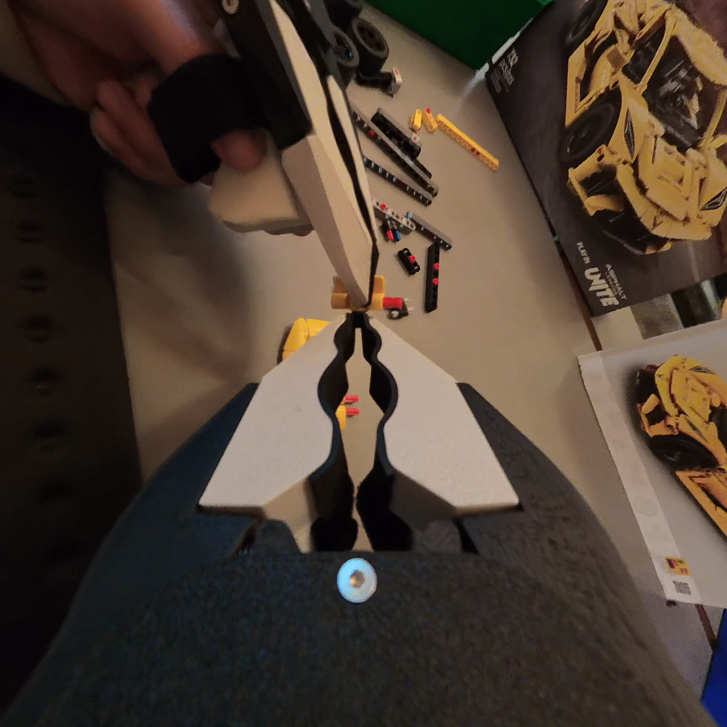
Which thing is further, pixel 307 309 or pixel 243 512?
pixel 307 309

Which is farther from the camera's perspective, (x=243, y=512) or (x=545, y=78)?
(x=545, y=78)

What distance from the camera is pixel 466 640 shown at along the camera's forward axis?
0.045m

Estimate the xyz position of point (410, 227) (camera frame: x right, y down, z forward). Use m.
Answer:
(0.042, -0.122, 0.286)

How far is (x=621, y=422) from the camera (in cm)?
36.3

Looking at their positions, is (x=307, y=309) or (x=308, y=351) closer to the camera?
(x=308, y=351)

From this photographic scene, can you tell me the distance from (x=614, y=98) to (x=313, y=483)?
0.536 meters

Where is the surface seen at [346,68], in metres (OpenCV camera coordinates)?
(-0.014, -0.253, 0.272)

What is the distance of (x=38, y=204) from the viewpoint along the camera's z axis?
13.8 centimetres

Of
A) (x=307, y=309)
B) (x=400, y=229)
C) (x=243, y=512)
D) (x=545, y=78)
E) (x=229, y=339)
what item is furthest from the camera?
(x=545, y=78)

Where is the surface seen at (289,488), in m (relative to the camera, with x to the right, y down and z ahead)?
(-0.015, 0.025, 0.067)

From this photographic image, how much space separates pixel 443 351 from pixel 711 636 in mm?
477

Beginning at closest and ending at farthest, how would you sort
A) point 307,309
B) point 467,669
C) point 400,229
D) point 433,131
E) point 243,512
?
point 467,669 < point 243,512 < point 307,309 < point 400,229 < point 433,131

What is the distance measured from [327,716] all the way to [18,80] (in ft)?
0.790

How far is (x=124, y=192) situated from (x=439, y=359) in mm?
234

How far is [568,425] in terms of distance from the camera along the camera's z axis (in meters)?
0.346

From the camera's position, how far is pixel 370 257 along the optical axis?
13.7 cm

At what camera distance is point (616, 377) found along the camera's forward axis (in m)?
0.362

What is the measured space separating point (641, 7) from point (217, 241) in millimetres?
505

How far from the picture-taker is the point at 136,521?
0.062 meters

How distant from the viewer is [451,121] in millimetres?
385

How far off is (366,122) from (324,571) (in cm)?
34.6

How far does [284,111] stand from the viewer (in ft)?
0.339
